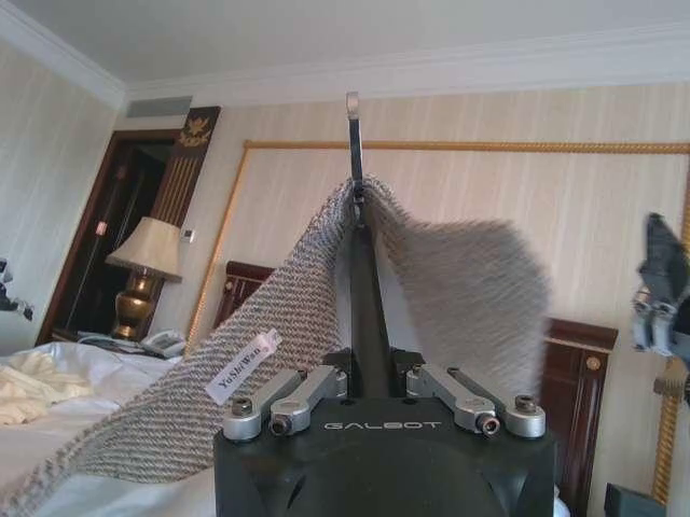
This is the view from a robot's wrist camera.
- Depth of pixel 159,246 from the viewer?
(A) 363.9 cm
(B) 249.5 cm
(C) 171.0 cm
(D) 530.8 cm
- (B)
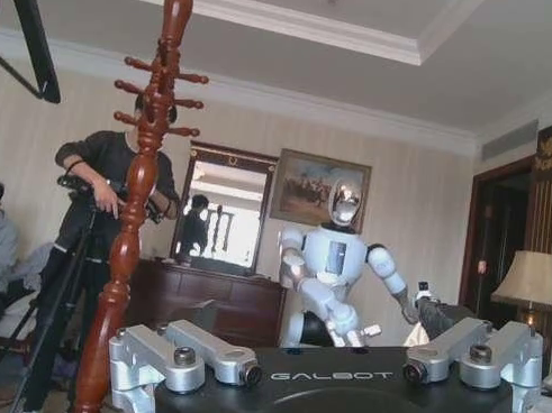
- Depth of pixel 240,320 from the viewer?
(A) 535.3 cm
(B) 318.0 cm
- (B)
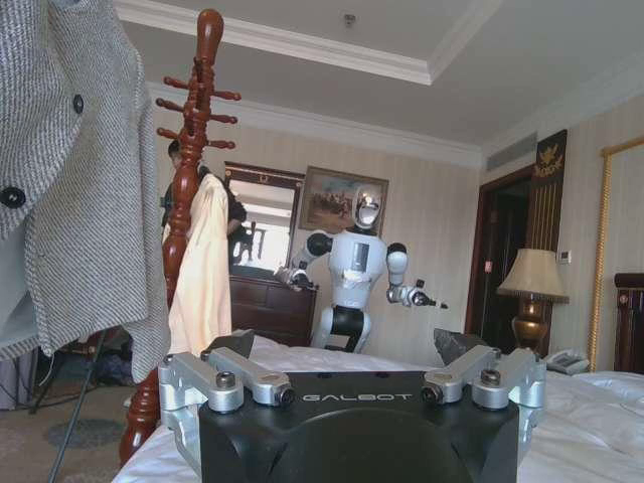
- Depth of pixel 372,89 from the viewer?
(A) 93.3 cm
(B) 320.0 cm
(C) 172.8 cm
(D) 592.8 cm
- (B)
